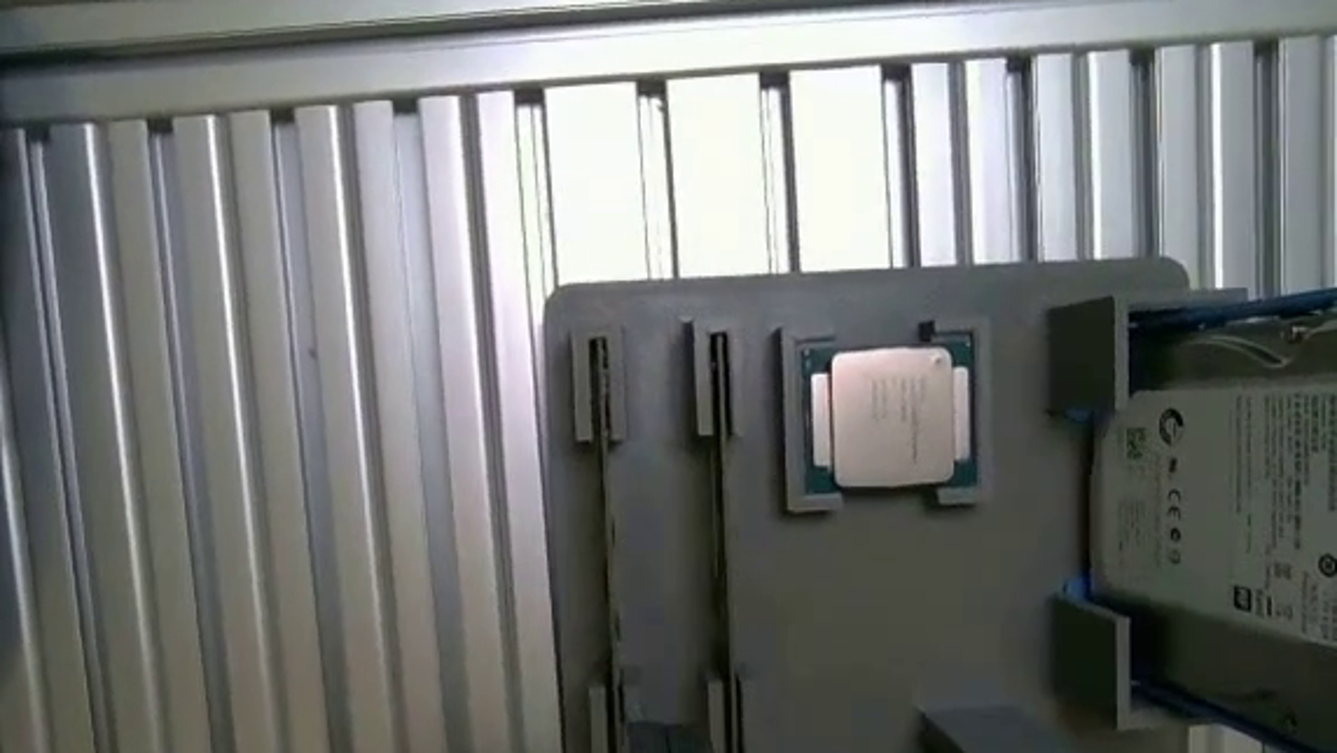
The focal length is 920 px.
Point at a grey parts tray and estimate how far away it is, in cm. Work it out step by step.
Position in the image: (737, 602)
Edges: (552, 568), (1084, 544)
Span in the image = √((1084 - 552)² + (568 - 544)²) = 533 px
True span ≈ 17.3 cm
Depth = focal length × true span / span in the image = 920 × 17.3 / 533 = 29.9 cm
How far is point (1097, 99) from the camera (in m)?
0.295
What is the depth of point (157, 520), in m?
0.305
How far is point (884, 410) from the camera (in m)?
0.281
